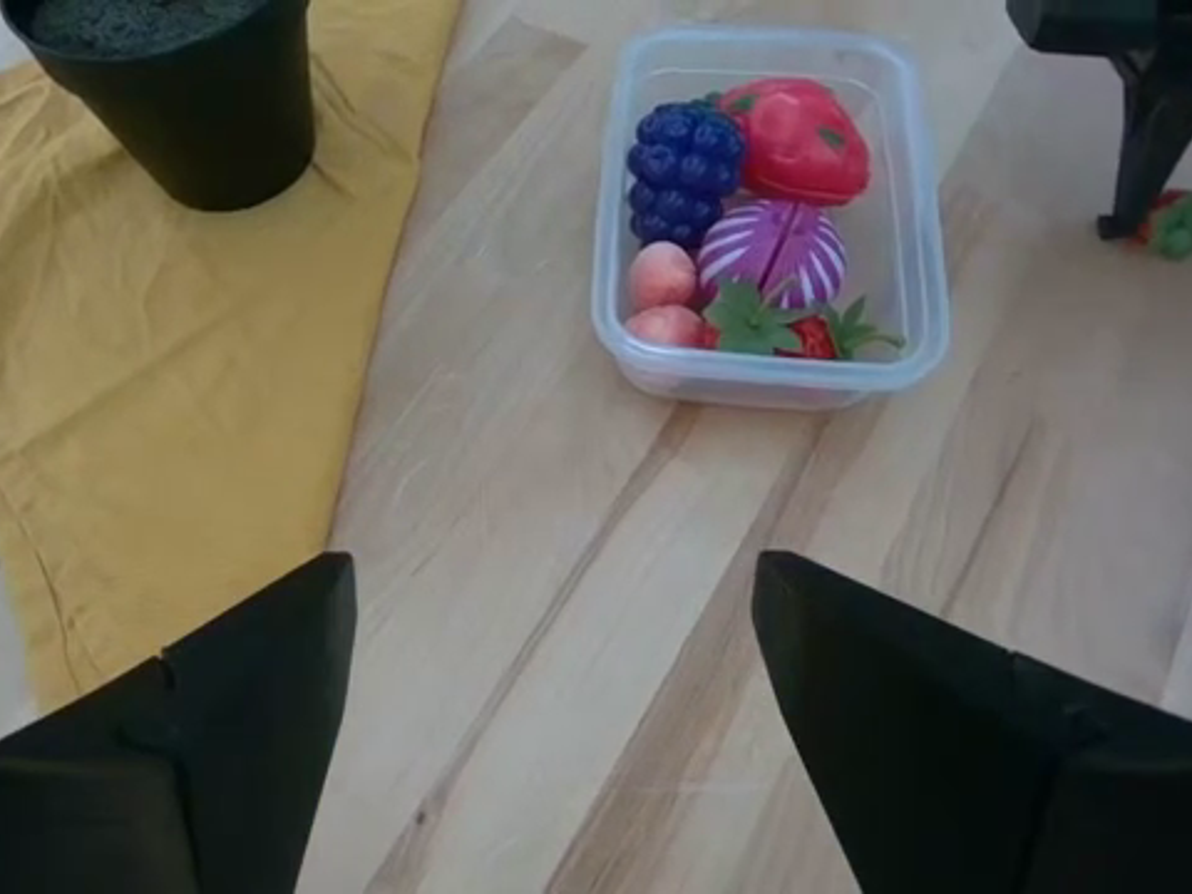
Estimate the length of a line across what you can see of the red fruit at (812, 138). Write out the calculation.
Actual span ≈ 4.7 cm
Opposite edges: (746, 159), (855, 125)
Apparent span = sqrt((855 - 746)^2 + (159 - 125)^2) = 114 px
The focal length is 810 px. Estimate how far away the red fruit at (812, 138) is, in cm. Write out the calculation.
Depth = focal length * actual span / apparent span = 810 * 4.7 / 114 = 33.4 cm
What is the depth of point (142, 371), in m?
0.339
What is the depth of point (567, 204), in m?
0.369
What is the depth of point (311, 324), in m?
0.344
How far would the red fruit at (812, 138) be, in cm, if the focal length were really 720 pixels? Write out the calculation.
Depth = focal length * actual span / apparent span = 720 * 4.7 / 114 = 29.7 cm
